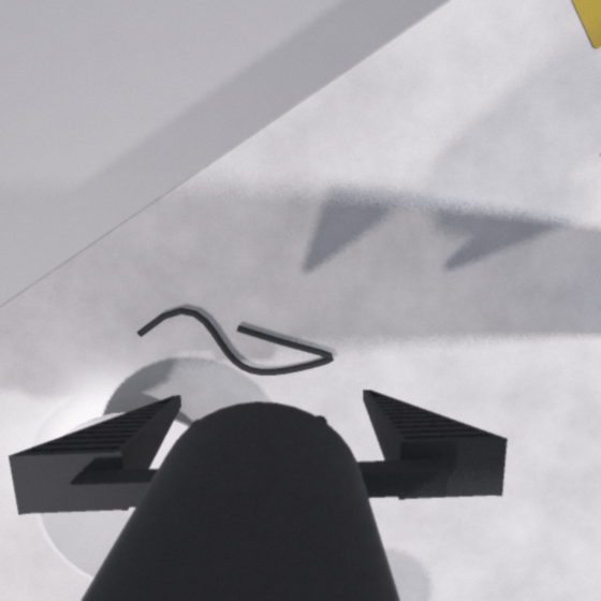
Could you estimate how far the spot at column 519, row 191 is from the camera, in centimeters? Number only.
22.3
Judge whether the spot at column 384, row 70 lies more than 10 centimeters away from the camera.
Yes.
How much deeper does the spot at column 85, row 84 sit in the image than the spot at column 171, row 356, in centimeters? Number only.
74.7
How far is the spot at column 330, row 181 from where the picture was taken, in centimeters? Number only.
21.9
